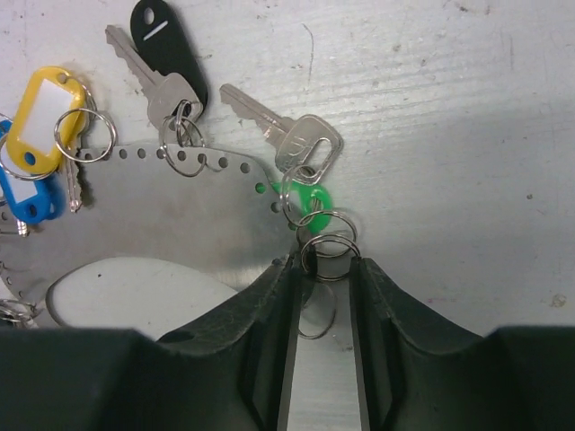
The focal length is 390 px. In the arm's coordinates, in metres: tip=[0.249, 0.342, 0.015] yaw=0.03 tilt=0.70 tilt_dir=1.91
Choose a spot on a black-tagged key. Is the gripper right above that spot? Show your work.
Black-tagged key: pixel (162, 44)
Going straight down, the gripper lands at: (328, 257)
Error right in the picture ≈ -0.067 m
Error up in the picture ≈ 0.082 m
Picture right, in the arm's axes = (cos(yaw), sin(yaw)) = (cos(0.03), sin(0.03)) = (1.000, 0.030)
Picture up, in the arm's axes = (-sin(yaw), cos(yaw)) = (-0.030, 1.000)
Move = error right × picture right + error up × picture up = -0.067 × (1.000, 0.030) + 0.082 × (-0.030, 1.000) = (-0.069, 0.080) m
Target = tip + move = (0.249, 0.342) + (-0.069, 0.080) = (0.180, 0.422) m
Length of the move = √((-0.069)² + 0.080²) = 0.106 m
Lined up (within 0.02 m)? 0.106 ≥ 0.02, so no
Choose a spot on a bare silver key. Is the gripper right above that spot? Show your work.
Bare silver key: pixel (294, 136)
Going straight down, the gripper lands at: (328, 257)
Error right in the picture ≈ -0.014 m
Error up in the picture ≈ 0.046 m
Picture right, in the arm's axes = (cos(yaw), sin(yaw)) = (cos(0.03), sin(0.03)) = (1.000, 0.030)
Picture up, in the arm's axes = (-sin(yaw), cos(yaw)) = (-0.030, 1.000)
Move = error right × picture right + error up × picture up = -0.014 × (1.000, 0.030) + 0.046 × (-0.030, 1.000) = (-0.015, 0.046) m
Target = tip + move = (0.249, 0.342) + (-0.015, 0.046) = (0.234, 0.388) m
Length of the move = √((-0.015)² + 0.046²) = 0.048 m
Lined up (within 0.02 m)? 0.048 ≥ 0.02, so no
